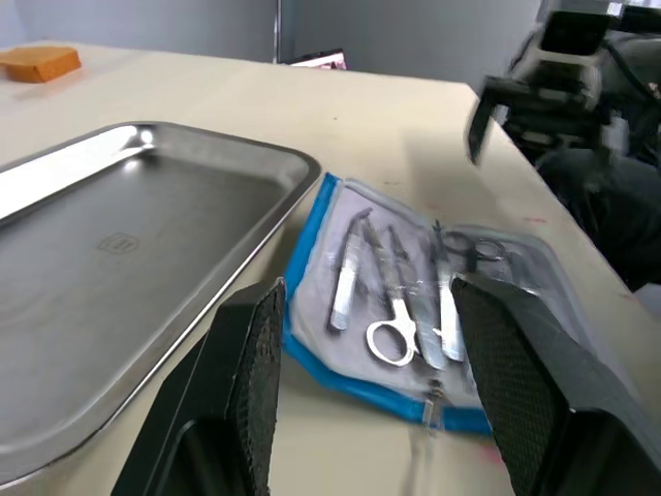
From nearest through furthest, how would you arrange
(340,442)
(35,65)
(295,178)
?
(340,442)
(295,178)
(35,65)

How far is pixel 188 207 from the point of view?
1.065ft

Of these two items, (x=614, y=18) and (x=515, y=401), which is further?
(x=614, y=18)

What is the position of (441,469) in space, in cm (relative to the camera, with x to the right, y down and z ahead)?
(4.4, 9.0, 16.4)

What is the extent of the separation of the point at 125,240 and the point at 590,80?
1.207ft

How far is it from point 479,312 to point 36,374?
20.7cm

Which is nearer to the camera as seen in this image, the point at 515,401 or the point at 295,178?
the point at 515,401

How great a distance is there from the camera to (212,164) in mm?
386

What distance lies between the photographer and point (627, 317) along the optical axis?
0.245m

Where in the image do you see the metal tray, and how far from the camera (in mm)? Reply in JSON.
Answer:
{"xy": [124, 269], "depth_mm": 257}

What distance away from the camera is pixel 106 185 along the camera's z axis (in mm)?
348

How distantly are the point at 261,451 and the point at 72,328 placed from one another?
7.69 inches

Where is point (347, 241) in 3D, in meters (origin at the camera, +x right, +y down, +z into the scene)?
(0.009, -0.004, 0.253)

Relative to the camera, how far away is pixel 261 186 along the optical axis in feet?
1.170

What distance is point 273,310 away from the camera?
0.279 feet

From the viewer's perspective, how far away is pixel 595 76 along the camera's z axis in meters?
0.312

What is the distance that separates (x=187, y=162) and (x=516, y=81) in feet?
0.973

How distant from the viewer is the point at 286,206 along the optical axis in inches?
11.42
